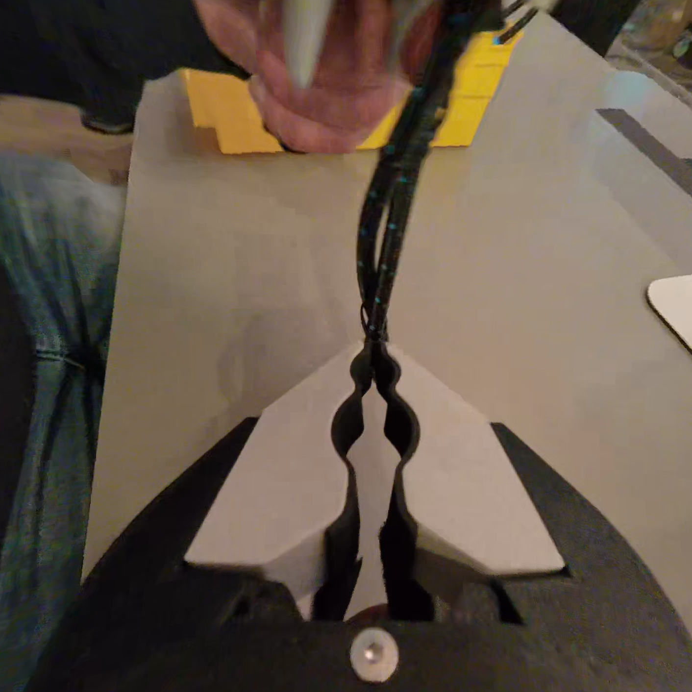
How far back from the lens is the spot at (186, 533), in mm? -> ~67 millimetres
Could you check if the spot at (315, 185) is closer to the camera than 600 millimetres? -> Yes
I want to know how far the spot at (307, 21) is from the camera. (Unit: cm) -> ~10 centimetres
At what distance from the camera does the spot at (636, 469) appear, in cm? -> ~22 centimetres
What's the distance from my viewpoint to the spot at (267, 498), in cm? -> ~7 centimetres
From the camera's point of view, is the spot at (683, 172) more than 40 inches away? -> No
